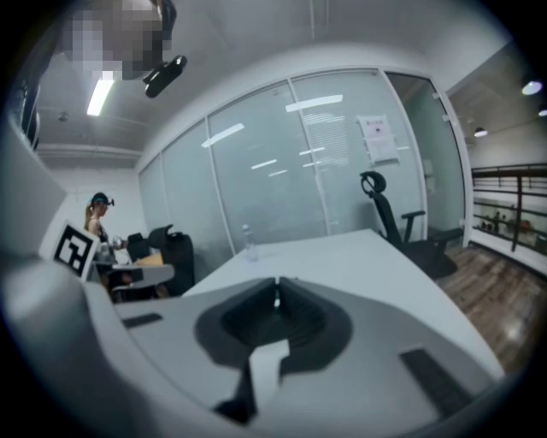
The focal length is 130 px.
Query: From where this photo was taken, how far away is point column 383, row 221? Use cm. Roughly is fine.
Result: Point column 383, row 221 sits about 89 cm away.
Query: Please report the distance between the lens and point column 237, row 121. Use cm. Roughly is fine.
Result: I'd say 124 cm.
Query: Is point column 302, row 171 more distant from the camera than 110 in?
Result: no
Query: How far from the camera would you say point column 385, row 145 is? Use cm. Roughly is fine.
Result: 90 cm from the camera.
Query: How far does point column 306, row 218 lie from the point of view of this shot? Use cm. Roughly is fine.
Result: I'd estimate 121 cm.
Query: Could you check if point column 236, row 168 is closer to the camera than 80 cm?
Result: no
